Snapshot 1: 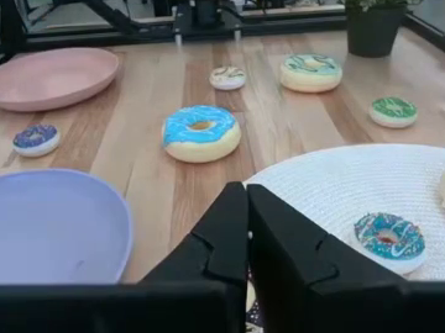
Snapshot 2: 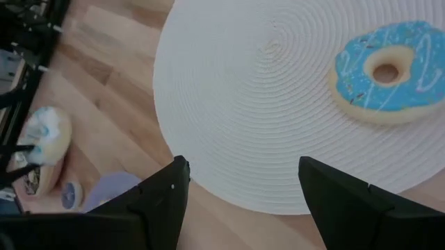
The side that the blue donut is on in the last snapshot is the right.
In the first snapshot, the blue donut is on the left.
